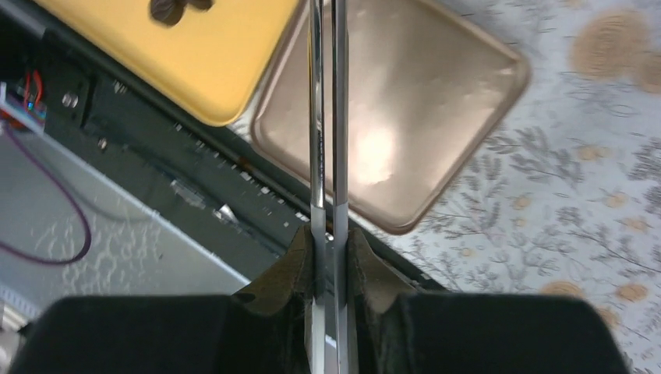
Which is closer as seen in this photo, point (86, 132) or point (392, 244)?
point (392, 244)

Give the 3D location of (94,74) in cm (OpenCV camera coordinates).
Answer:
(-25.8, -12.6, 36.0)

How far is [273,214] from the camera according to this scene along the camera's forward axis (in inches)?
14.42

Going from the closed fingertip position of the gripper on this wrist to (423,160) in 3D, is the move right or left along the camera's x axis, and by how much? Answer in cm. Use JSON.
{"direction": "right", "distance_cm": 8.1}

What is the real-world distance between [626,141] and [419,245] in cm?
18.5

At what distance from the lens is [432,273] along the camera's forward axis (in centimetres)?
34.3

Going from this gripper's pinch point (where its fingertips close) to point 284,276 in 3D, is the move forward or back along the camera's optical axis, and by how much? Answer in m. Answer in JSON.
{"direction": "back", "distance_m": 0.061}

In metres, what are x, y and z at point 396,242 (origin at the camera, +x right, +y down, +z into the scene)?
(0.063, 0.052, 0.341)

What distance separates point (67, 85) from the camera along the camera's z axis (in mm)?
367

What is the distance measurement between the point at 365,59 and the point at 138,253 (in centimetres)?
38.1

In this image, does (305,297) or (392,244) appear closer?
(305,297)

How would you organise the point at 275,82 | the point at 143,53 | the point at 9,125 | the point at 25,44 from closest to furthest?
1. the point at 275,82
2. the point at 143,53
3. the point at 25,44
4. the point at 9,125

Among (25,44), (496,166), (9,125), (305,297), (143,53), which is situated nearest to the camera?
(305,297)

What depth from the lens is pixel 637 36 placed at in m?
0.23

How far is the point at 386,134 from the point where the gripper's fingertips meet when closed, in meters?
0.17

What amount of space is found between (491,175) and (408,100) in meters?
0.10

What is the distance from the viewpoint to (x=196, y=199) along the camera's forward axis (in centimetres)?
38.4

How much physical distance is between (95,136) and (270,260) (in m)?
0.25

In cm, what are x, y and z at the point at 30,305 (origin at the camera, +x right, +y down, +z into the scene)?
(-50.4, 19.1, 55.5)

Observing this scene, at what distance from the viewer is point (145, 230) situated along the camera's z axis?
1.390 feet

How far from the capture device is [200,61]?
32.0 cm

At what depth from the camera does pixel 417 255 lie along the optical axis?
0.34 m

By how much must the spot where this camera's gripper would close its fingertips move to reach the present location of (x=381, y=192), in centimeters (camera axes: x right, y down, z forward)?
(4.6, -1.7, 17.4)

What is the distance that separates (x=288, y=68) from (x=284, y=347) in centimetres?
28.3

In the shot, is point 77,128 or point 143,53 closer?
point 143,53

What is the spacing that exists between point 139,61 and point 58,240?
0.31 m

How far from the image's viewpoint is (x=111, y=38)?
13.21 inches
